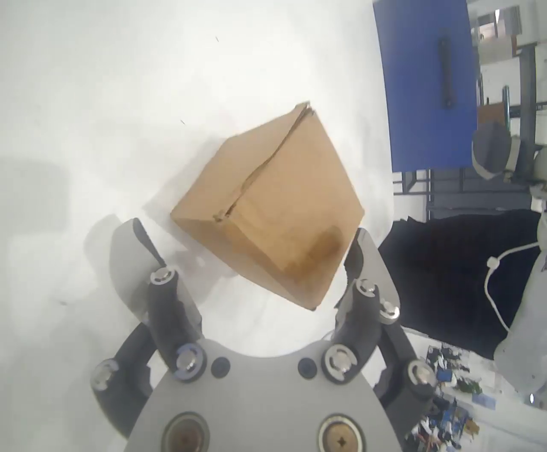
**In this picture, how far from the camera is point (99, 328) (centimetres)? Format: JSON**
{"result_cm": 11.5}

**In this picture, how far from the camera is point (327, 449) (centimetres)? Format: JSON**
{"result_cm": 4.1}

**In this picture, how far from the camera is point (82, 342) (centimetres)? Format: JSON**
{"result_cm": 10.9}

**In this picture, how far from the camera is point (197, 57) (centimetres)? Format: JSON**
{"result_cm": 14.5}

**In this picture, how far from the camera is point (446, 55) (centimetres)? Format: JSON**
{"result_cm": 36.9}

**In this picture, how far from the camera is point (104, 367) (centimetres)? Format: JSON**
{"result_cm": 6.5}

